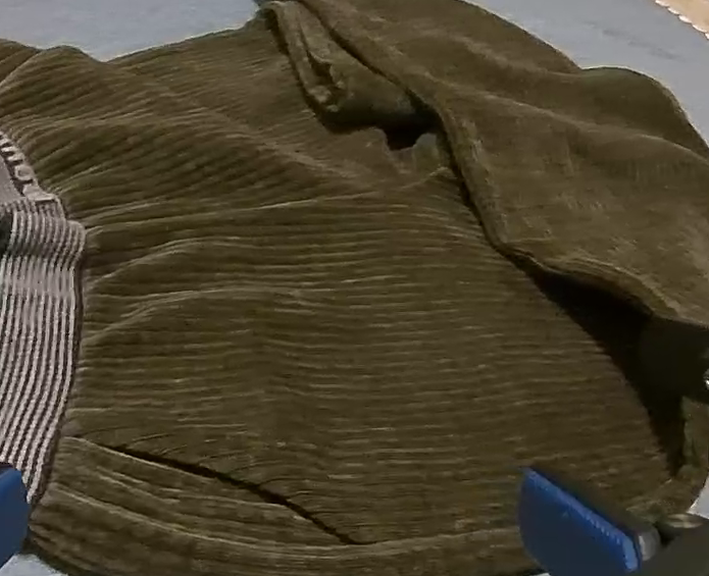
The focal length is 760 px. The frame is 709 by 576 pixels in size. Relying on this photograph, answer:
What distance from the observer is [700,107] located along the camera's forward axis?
0.850 m

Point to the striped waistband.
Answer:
[14,320]

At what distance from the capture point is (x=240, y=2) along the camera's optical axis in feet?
2.458

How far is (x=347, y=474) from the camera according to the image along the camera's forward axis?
285 millimetres

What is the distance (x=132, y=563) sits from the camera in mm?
244

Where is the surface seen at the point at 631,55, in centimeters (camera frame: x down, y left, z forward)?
(-30.8, -37.6, 93.7)

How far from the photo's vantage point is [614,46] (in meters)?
0.952

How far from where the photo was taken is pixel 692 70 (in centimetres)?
97.5

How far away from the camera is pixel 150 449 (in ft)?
0.886

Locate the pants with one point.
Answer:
[299, 259]

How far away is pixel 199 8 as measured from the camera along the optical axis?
0.711 m

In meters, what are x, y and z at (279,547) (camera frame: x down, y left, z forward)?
(0.092, 0.025, 0.256)

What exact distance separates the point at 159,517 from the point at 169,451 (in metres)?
0.027
